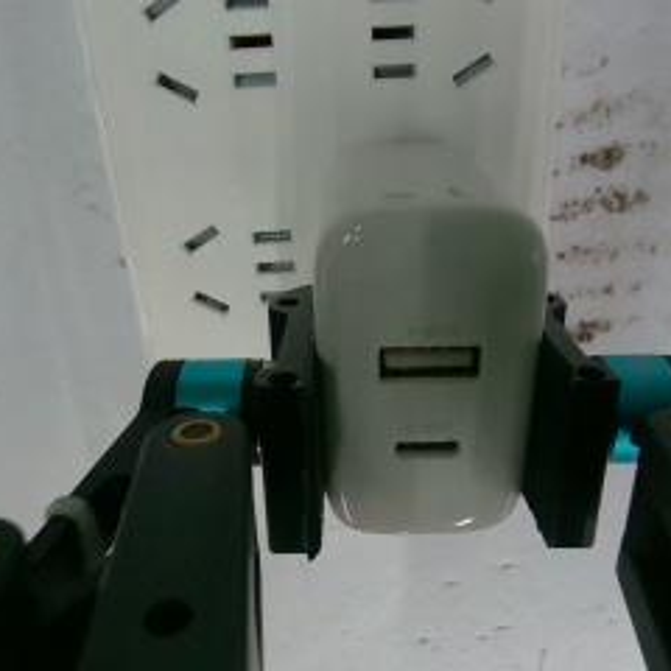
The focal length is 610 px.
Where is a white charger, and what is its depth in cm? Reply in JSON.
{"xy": [431, 253], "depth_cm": 8.0}
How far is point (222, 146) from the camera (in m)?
0.114
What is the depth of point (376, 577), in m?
0.199
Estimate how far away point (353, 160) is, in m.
0.116
